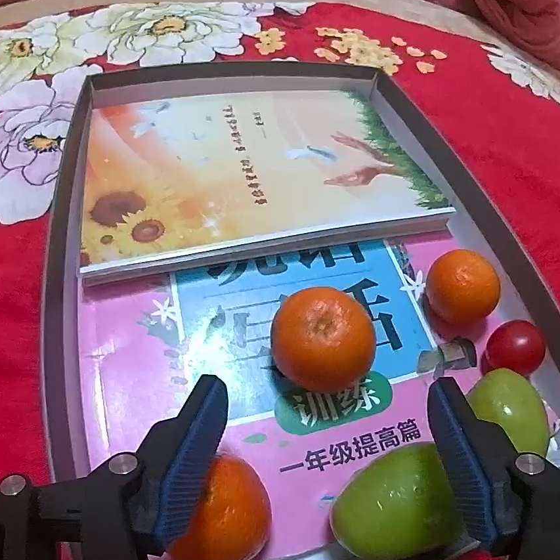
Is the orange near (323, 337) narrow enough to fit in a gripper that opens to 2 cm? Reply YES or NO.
NO
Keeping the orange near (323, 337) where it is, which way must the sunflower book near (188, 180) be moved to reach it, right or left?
Right
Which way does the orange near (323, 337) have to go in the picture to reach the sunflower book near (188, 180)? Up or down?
Up
